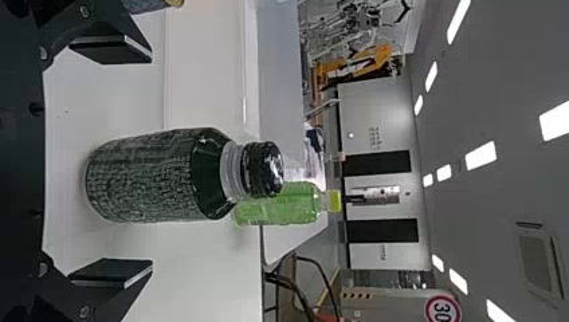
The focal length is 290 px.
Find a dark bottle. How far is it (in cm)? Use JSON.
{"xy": [172, 176], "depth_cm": 17.8}
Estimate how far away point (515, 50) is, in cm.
316.7
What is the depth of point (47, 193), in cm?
17.5
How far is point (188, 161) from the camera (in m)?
0.18
